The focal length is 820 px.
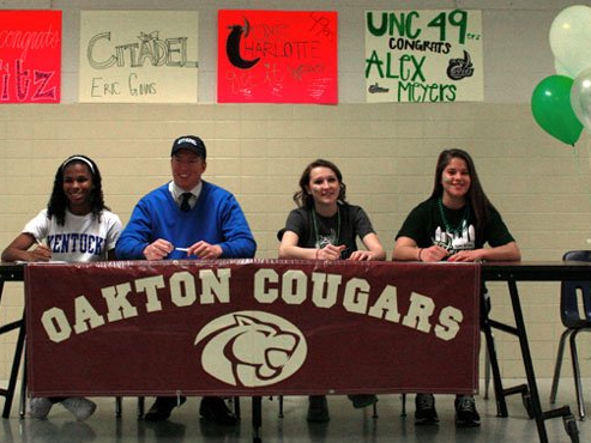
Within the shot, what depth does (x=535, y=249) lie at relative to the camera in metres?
5.21

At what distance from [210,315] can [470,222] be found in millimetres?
1459

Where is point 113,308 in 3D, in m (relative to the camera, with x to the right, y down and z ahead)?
(-0.71, 0.34, 3.20)

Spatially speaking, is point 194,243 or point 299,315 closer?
point 299,315

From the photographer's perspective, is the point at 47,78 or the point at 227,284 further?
the point at 47,78

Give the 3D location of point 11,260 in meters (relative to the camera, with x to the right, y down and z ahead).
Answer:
(-1.33, 0.18, 3.82)

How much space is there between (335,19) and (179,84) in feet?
3.52

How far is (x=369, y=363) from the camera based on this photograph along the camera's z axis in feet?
10.6

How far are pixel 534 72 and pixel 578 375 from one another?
7.16ft

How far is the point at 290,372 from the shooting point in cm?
320

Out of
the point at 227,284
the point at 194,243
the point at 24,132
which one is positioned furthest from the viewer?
the point at 24,132

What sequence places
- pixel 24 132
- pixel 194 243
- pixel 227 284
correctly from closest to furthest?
1. pixel 227 284
2. pixel 194 243
3. pixel 24 132

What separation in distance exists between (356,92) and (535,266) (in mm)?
2327

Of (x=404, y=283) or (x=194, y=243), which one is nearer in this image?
(x=404, y=283)

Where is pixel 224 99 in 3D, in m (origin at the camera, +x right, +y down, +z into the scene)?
(-0.45, -0.77, 5.18)

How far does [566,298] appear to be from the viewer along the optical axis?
14.1ft

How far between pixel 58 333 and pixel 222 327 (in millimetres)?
648

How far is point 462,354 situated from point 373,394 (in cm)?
43

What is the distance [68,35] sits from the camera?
5173 mm

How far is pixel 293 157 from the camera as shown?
17.0ft

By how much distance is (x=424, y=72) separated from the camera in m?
5.22

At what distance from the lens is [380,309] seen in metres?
3.22

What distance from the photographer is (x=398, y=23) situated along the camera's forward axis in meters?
5.24
